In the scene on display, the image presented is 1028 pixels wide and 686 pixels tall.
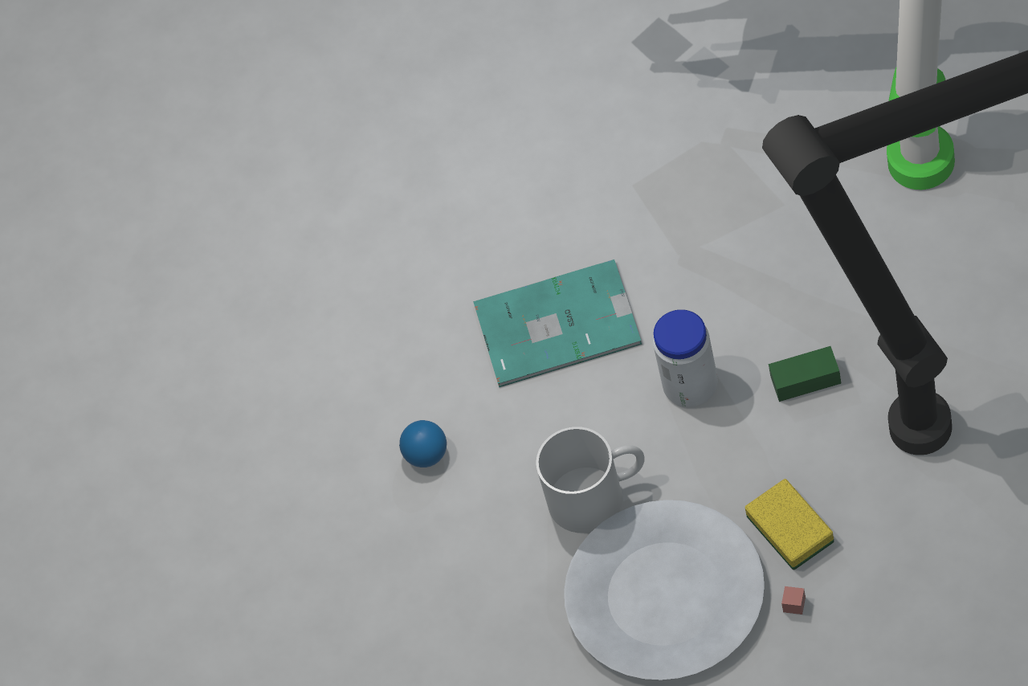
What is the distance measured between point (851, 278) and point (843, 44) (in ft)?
2.40

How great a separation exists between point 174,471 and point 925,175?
3.214ft

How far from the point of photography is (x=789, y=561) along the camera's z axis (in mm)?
4289

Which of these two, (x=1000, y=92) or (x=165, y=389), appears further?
(x=165, y=389)

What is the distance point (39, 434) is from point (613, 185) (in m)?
0.77

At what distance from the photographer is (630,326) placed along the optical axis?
14.733 ft

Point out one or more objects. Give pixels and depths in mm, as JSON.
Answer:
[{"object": "block", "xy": [805, 373], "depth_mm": 4397}, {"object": "plate", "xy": [663, 590], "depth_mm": 4307}]

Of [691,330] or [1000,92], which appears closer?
[1000,92]

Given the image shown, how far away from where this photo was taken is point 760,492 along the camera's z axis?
14.300 ft

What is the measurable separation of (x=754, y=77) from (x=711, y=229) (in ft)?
0.75

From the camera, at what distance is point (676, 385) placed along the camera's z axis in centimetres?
438.6

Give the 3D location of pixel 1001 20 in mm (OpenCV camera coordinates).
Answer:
(611, -404, 4653)

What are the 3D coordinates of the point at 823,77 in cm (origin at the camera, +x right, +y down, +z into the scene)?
(38.8, -33.3, 464.8)

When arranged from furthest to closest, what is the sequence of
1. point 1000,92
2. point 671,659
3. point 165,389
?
1. point 165,389
2. point 671,659
3. point 1000,92

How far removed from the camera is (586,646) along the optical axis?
4.27m

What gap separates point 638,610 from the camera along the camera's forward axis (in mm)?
4298

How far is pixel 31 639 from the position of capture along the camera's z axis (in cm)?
440.1

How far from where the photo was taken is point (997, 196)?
4520mm
